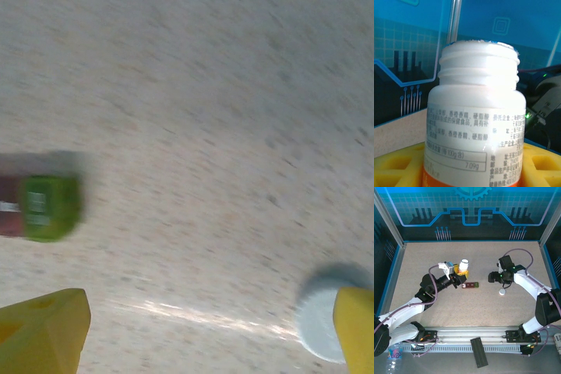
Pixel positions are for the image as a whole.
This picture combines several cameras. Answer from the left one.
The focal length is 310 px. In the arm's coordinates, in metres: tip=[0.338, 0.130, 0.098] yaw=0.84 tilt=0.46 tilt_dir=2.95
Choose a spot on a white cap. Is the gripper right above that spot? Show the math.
White cap: pixel (315, 323)
Spot straight below the gripper: (247, 239)
Gap right in the picture ≈ 0.037 m
Gap up in the picture ≈ -0.040 m
Picture right, in the arm's axes = (cos(yaw), sin(yaw)) = (cos(0.84), sin(0.84)) = (0.667, 0.745)
Picture up, in the arm's axes = (-sin(yaw), cos(yaw)) = (-0.745, 0.667)
Move = gap right × picture right + gap up × picture up = 0.037 × (0.667, 0.745) + (-0.040) × (-0.745, 0.667) = (0.054, 0.001) m
Goal = tip + move = (0.338, 0.130) + (0.054, 0.001) = (0.392, 0.131) m
Length of the move = √(0.054² + 0.001²) = 0.054 m
Lined up (within 0.02 m)? 0.054 ≥ 0.02, so no
